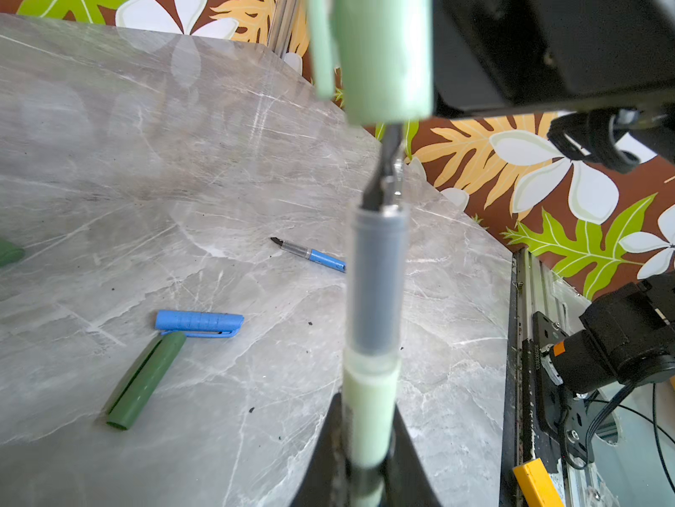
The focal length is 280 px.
Depth to the slim blue pen near column 308, row 254, please. (Unit: centimeters) Number only. Answer: 31.9
How far is pixel column 510, row 132 from where the picture was taken? (Unit: centimeters) Number only. Answer: 52.8
What's the camera depth reading for the short blue ribbed cap near column 198, row 322? (Unit: centimeters) Number only. Answer: 22.2
Can you tell if pixel column 530, row 112 is closer to the camera than the stubby dark green cap near column 146, row 379? Yes or no? Answer: Yes
